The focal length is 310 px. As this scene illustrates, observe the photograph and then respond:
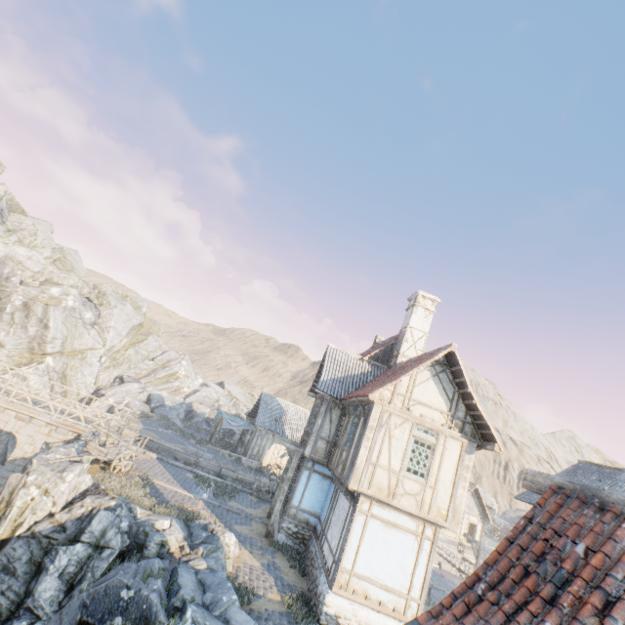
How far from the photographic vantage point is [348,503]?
11.6m

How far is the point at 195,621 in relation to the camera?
24.2 ft

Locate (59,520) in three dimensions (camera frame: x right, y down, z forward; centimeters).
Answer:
(-851, 697, 1049)

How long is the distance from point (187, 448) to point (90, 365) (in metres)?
20.4

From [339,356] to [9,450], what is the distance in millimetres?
30632

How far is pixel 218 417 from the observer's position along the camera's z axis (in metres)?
28.5

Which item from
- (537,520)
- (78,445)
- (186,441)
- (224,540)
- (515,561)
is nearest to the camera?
(515,561)

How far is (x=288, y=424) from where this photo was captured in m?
30.6

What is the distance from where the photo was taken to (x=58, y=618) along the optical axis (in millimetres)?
8133

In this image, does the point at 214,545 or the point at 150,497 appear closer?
the point at 214,545

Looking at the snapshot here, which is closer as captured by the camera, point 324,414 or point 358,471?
point 358,471

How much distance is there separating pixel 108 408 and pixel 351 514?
3223cm

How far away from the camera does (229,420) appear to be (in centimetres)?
2877

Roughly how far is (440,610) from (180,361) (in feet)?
144

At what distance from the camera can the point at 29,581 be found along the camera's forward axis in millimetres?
9125

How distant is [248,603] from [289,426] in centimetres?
2143

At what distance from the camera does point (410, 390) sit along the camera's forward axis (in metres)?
12.0

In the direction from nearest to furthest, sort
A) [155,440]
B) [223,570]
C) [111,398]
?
[223,570] → [155,440] → [111,398]

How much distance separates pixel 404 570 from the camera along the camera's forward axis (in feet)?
33.9

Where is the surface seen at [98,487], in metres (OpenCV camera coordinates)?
(-8.23, 6.73, 11.99)

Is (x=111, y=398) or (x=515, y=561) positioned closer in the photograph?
(x=515, y=561)

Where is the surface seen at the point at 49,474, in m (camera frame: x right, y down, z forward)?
(-9.85, 6.05, 11.70)

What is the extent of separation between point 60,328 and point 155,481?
27430mm
